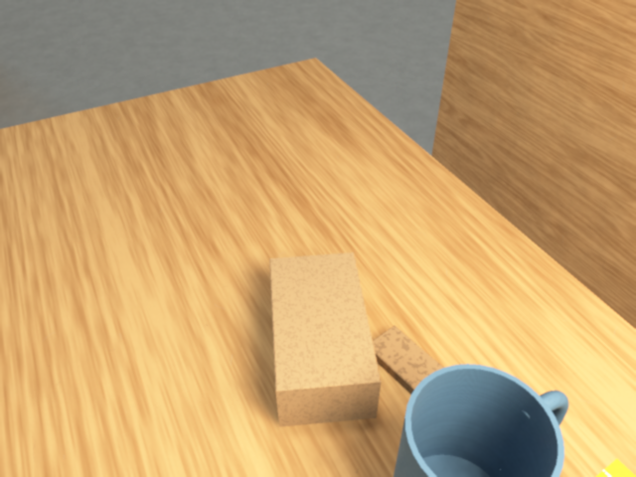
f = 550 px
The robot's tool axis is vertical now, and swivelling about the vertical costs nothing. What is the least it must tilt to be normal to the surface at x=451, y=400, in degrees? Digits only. 90
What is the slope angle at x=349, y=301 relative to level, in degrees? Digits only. 0
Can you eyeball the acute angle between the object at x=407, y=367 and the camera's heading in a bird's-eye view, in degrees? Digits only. 39
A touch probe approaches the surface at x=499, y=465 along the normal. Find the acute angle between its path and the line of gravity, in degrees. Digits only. 90
